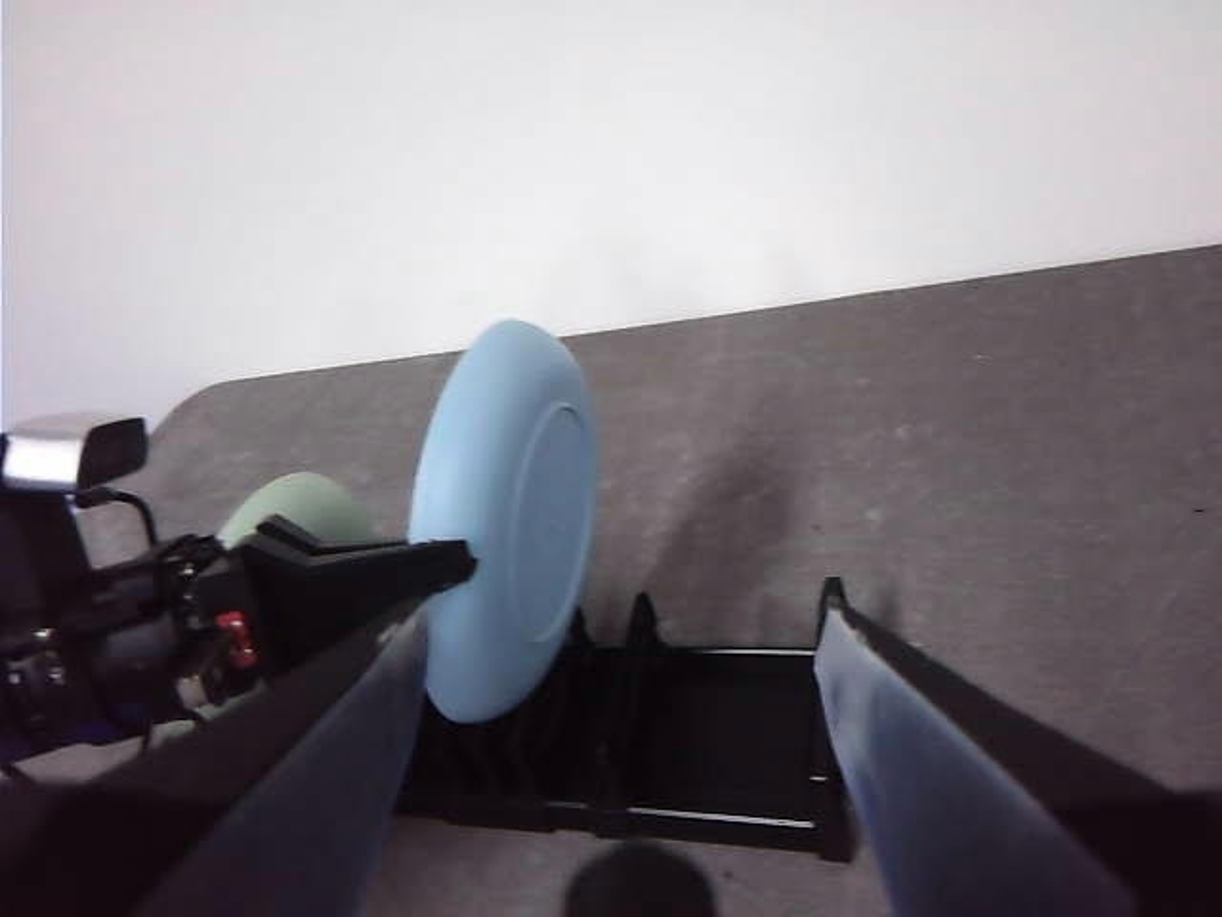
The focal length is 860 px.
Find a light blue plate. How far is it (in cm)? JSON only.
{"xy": [506, 476], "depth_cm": 37.4}
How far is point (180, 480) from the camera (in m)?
0.917
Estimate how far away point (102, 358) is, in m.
1.094
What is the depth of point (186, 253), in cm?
95.9
